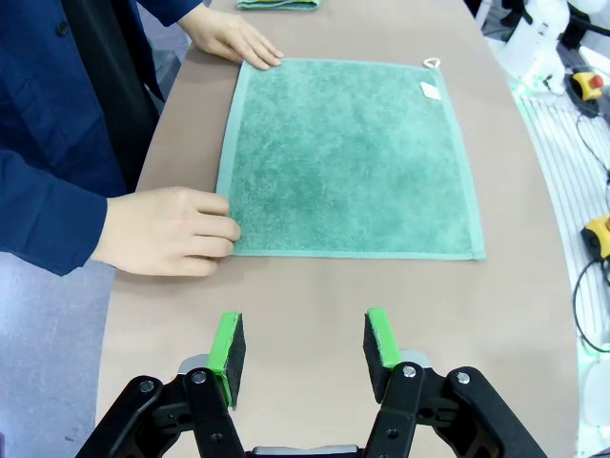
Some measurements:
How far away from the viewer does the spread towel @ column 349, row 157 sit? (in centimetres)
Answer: 44.8 centimetres
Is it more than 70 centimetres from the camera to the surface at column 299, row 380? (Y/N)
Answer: N
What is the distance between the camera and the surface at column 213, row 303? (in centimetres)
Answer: 37.0 centimetres
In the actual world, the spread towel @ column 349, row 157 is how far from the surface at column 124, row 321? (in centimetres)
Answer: 34.9 centimetres
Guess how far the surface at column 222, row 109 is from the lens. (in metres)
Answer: 0.486 metres
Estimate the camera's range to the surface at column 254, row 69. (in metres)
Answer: 0.520 metres
